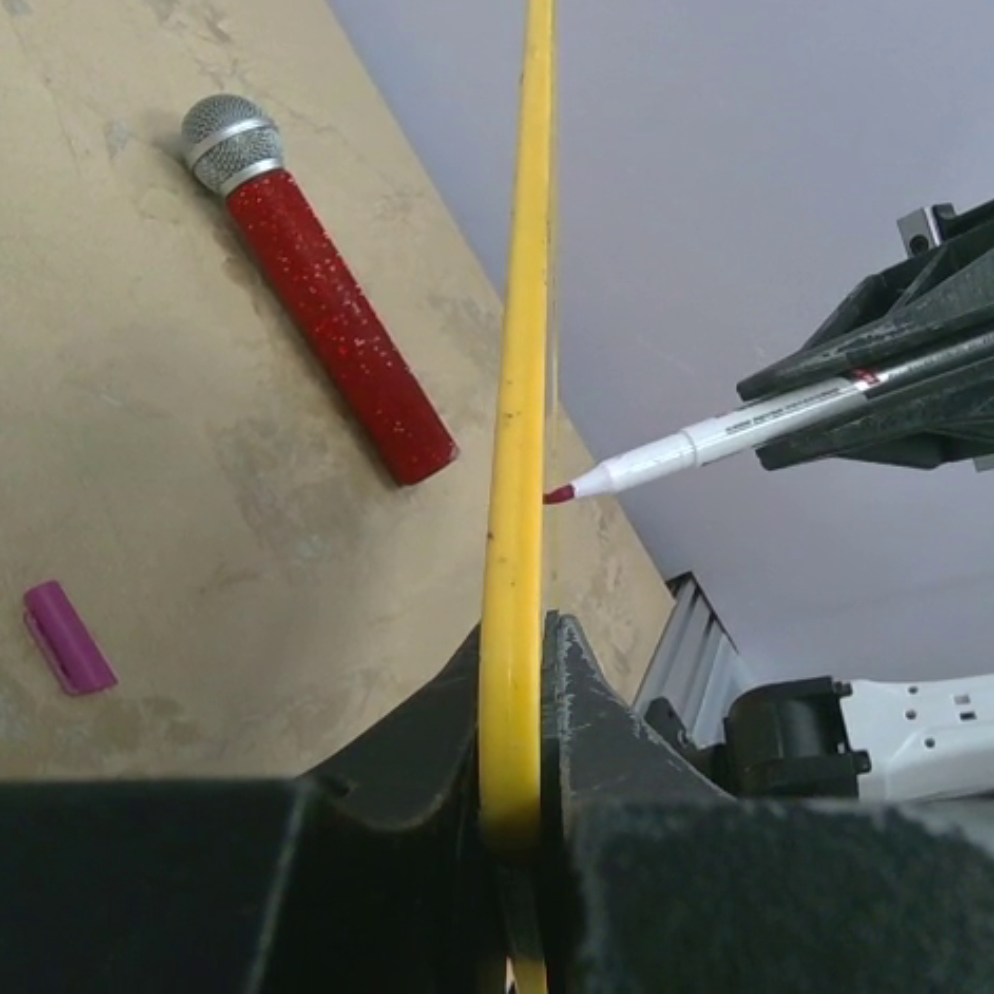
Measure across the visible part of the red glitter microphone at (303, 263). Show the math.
True size ≈ 22.6 cm
Opposite edges: (205, 100), (430, 475)
Size in the image = √((430 - 205)² + (475 - 100)²) = 437 px
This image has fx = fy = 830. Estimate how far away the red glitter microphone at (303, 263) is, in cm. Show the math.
Distance from the camera = focal length · true size / size in the image = 830 · 22.6 / 437 = 42.9 cm
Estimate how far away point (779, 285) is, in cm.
69.1
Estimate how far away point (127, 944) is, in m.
0.03
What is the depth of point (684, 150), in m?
0.68
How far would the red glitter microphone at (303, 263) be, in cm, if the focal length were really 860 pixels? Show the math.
Distance from the camera = focal length · true size / size in the image = 860 · 22.6 / 437 = 44.5 cm
